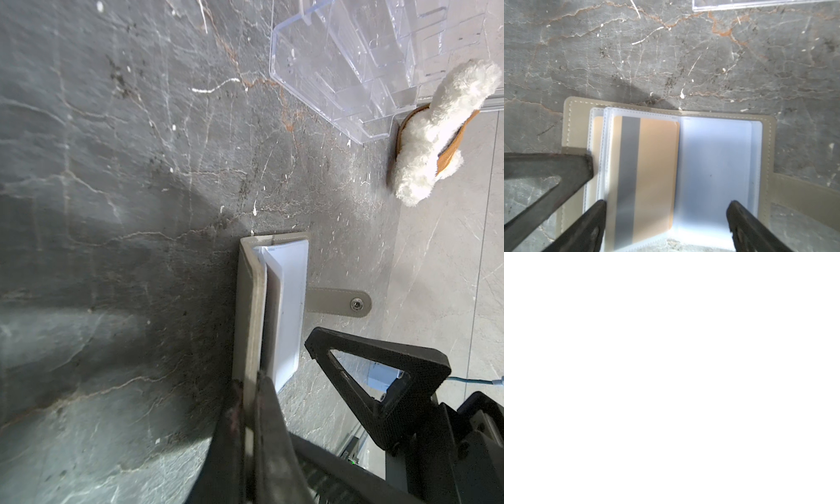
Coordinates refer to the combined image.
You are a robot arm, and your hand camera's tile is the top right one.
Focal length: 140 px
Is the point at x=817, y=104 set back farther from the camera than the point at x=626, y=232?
Yep.
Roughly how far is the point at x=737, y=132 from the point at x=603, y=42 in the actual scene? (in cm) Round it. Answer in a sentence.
Measured point to point, the point at x=737, y=132 and the point at x=603, y=42 are 15 cm apart.
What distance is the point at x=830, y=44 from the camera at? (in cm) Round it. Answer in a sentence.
The depth of the point at x=830, y=44 is 11 cm.
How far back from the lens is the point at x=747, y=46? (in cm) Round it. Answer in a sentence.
The estimated depth of the point at x=747, y=46 from the camera is 12 cm.
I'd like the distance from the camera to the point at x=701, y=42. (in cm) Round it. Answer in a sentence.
Seen from the camera, the point at x=701, y=42 lies at a depth of 12 cm.
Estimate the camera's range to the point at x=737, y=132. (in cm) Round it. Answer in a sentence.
The camera sees the point at x=737, y=132 at a depth of 12 cm.
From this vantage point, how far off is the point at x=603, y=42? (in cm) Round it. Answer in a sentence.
The z-distance from the camera to the point at x=603, y=42 is 14 cm.
